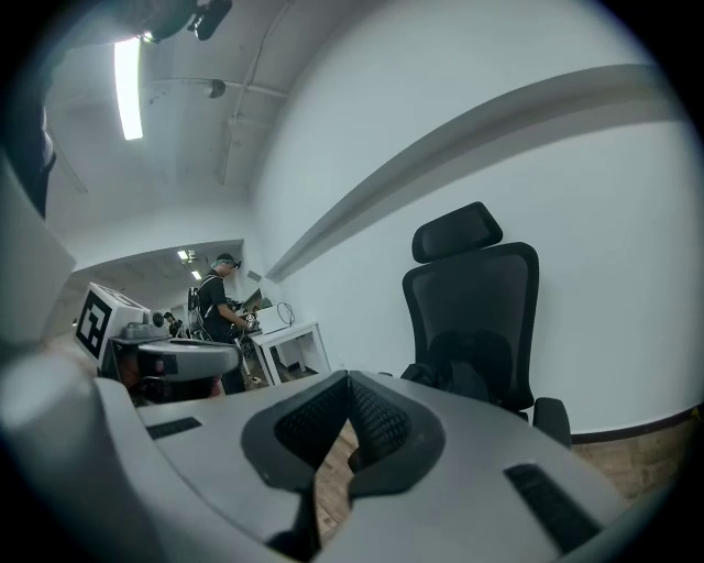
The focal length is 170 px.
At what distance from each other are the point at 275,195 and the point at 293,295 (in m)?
1.06

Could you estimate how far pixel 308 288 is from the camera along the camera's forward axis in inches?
59.15

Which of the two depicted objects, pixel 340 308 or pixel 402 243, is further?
pixel 340 308

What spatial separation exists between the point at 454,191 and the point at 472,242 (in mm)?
228

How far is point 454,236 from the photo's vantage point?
0.55 m

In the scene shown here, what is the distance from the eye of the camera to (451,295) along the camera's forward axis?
1.842ft

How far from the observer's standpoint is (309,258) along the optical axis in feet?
4.62

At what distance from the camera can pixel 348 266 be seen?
3.517 ft

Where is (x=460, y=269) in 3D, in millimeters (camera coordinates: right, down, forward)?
(386, -50, 540)

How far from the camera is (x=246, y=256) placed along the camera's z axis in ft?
6.41

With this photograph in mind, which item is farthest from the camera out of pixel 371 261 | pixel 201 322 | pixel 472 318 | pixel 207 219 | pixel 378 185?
pixel 207 219

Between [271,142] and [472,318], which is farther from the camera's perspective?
[271,142]

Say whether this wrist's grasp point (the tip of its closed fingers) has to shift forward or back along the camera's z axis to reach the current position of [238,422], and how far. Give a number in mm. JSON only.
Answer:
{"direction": "back", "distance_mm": 63}

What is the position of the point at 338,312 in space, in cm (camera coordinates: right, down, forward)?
(-11.2, 21.7, 122.9)

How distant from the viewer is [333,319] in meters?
1.28

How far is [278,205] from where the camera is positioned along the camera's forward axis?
139.1cm

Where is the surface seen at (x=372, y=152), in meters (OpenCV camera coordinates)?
(0.084, -0.581, 0.620)

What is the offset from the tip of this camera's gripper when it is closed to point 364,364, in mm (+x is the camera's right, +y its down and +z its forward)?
(87, 516, 999)

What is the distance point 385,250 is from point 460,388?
684mm

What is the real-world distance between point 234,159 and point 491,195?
2.67 m

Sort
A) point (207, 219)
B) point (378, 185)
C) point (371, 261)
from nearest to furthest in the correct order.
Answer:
point (378, 185) → point (371, 261) → point (207, 219)

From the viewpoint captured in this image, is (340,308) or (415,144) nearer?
(415,144)

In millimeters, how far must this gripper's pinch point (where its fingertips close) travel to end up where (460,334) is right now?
578

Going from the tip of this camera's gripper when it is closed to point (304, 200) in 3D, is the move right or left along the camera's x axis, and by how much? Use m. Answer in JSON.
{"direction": "left", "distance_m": 0.336}

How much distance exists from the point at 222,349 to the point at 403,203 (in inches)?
32.70

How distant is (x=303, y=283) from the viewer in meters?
1.56

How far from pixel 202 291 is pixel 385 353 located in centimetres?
161.1
